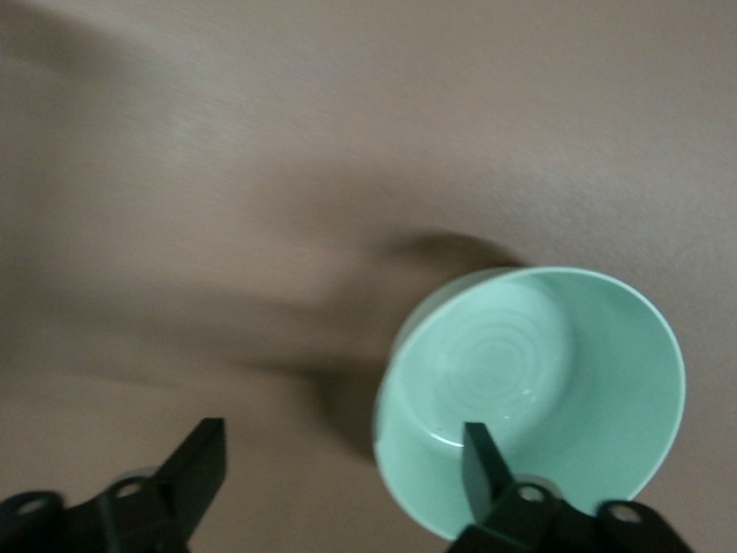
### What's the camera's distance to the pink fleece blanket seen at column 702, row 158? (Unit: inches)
This image doesn't seem to have a pink fleece blanket in it.

